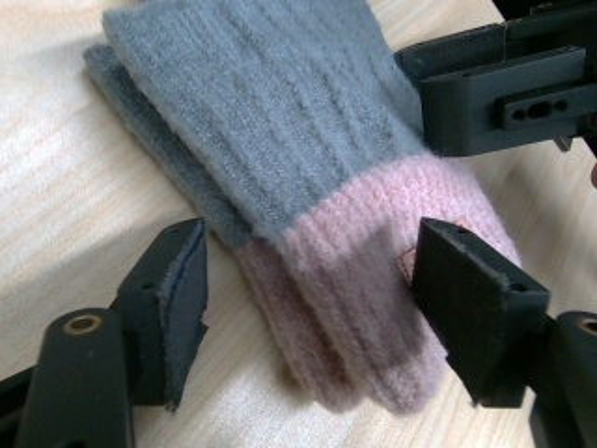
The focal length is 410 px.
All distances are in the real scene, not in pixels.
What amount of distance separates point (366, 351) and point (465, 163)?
0.077 metres

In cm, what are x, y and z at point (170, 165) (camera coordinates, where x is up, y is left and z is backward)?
(1.6, 3.4, -10.7)

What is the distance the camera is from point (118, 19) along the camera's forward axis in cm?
9.7

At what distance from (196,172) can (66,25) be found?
55 mm

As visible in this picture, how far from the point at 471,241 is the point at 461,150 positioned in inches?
1.97

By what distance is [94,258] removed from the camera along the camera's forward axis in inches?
3.76

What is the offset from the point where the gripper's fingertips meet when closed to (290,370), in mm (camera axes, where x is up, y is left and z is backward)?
(-34, 6, -2)

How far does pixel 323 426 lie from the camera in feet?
0.385

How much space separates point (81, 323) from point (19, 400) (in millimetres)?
14

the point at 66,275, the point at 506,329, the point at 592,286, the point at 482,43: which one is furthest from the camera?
the point at 592,286

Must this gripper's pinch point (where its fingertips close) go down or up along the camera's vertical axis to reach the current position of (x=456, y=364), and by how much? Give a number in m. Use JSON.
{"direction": "down", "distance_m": 0.020}

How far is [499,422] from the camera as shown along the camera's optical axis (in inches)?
6.24

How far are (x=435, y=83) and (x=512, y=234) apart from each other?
112 millimetres

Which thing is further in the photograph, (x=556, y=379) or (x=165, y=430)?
(x=165, y=430)

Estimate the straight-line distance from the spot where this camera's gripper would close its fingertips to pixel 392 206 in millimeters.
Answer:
27

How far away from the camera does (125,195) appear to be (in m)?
0.104

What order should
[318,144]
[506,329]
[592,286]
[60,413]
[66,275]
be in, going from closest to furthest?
[60,413] → [506,329] → [66,275] → [318,144] → [592,286]

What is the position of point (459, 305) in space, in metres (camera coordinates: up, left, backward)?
(-0.016, -0.031, -0.080)

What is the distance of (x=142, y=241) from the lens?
10.3 centimetres

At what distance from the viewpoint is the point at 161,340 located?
0.066 metres

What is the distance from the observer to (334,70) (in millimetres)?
125

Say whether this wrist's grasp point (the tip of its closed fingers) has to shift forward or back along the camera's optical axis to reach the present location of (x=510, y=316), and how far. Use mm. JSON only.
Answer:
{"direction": "back", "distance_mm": 46}

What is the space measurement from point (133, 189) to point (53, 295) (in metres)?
0.033

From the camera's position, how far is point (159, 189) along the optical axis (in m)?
0.109

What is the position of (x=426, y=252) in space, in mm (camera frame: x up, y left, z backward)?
(-6, -28, -92)

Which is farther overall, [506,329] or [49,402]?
[506,329]

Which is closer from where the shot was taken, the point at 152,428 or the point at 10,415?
the point at 10,415
